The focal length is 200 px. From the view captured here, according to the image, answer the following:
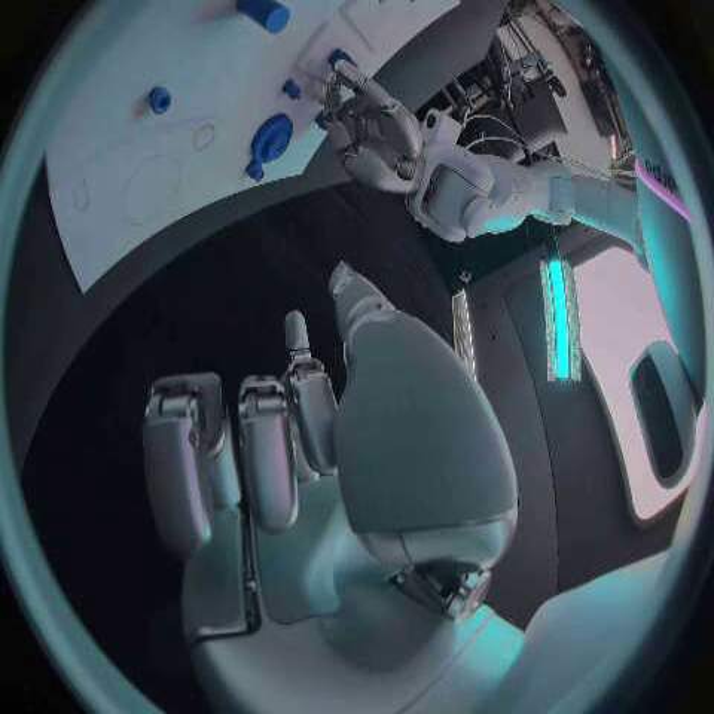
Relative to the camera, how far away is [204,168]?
142 mm

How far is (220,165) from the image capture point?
6.27 inches

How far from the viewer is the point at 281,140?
0.18m

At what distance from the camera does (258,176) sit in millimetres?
207

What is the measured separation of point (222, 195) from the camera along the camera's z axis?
0.666 ft

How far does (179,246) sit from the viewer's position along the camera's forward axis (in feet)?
0.69
